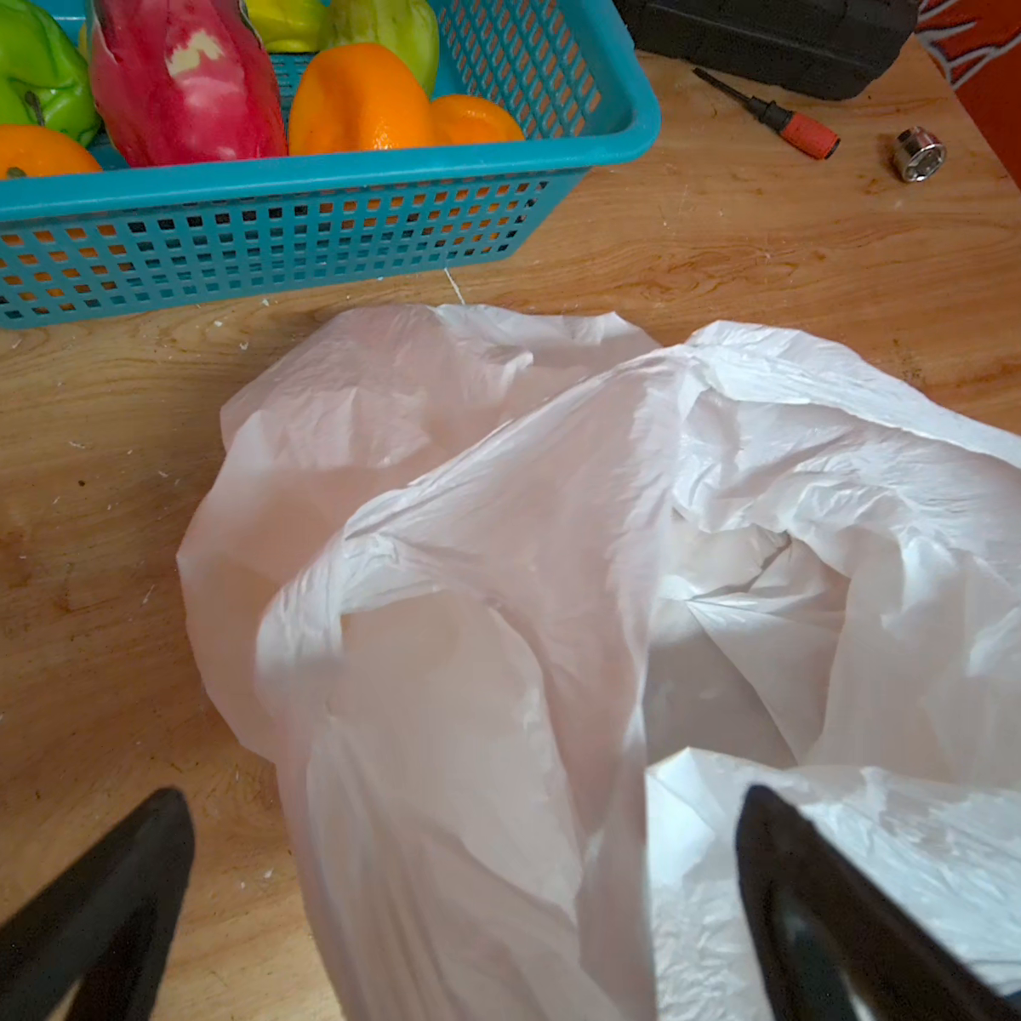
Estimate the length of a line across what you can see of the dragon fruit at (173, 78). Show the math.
True span ≈ 8.0 cm
Edges: (91, 85), (273, 71)
Span in the image = √((273 − 91)² + (85 − 71)²) = 183 px
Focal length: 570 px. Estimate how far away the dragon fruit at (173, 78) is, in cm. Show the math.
Distance from the camera = focal length × true span ÷ span in the image = 570 × 8.0 ÷ 183 = 24.9 cm
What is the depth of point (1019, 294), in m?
0.459
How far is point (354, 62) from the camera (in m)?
0.255
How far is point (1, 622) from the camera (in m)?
0.235
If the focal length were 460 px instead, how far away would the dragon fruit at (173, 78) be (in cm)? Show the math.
Distance from the camera = focal length × true span ÷ span in the image = 460 × 8.0 ÷ 183 = 20.1 cm
